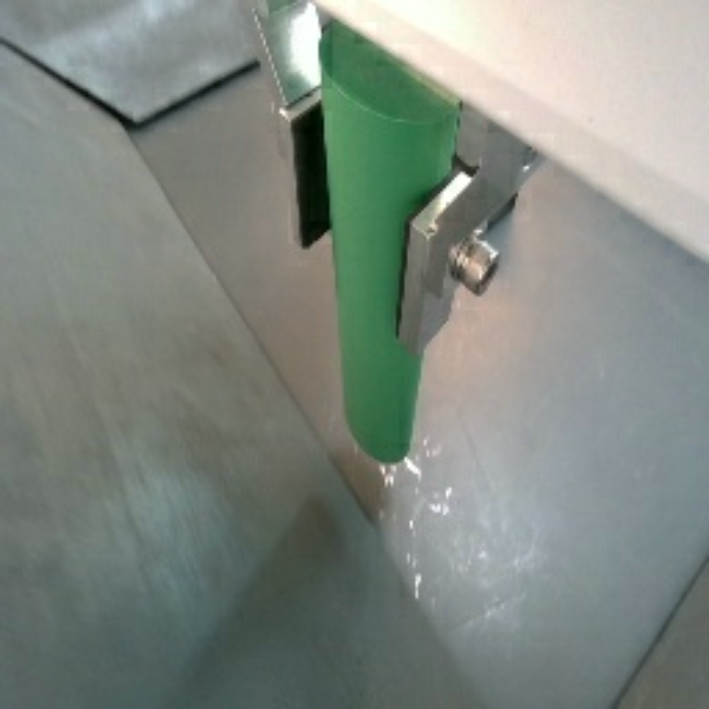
[INFO] the surface at (577,192) camera range (centimeters): 36.5
[INFO] more distant: the surface at (657,383) or the surface at (621,566): surface at (657,383)
[INFO] z offset the surface at (314,319) from the surface at (353,294) (centimeters): 17.2
